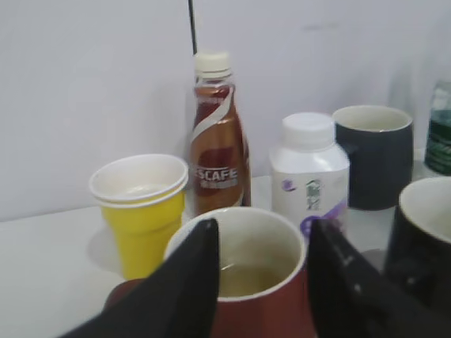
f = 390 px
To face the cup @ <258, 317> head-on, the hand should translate 0.0 inches to the left and 2.6 inches down.
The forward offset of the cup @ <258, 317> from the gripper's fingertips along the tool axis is 1.5 inches.
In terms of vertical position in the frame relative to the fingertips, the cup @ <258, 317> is further down.
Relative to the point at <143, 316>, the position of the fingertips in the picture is higher.
